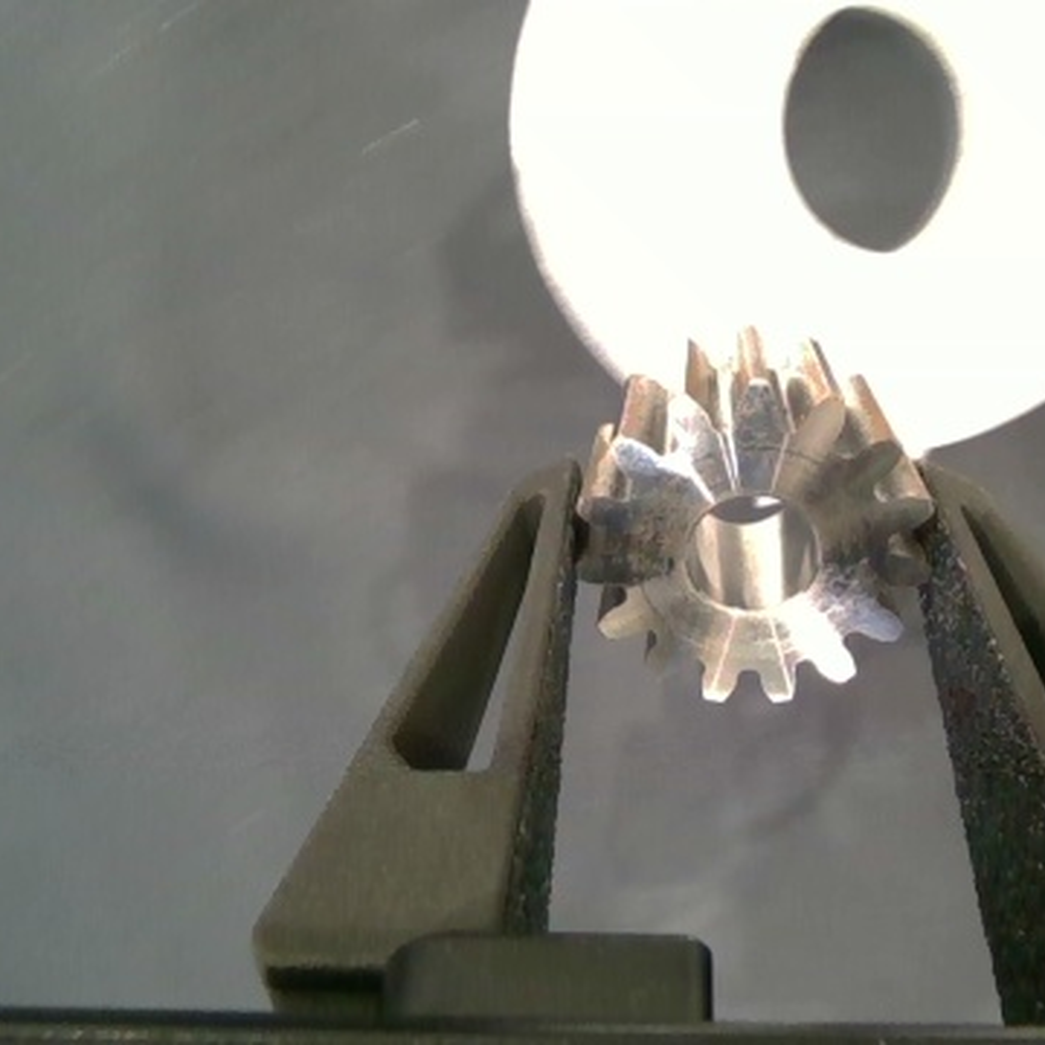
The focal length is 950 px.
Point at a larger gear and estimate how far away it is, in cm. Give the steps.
Position in the image: (776, 460)
Opposite edges: (716, 697), (786, 361)
Span in pixels = sqrt((786 - 716)^2 + (697 - 361)^2) = 343 px
True span ≈ 4.2 cm
Depth = focal length * true span / span in pixels = 950 * 4.2 / 343 = 11.6 cm
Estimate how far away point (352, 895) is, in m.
0.067
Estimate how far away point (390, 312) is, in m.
0.202
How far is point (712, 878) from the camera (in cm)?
25.6
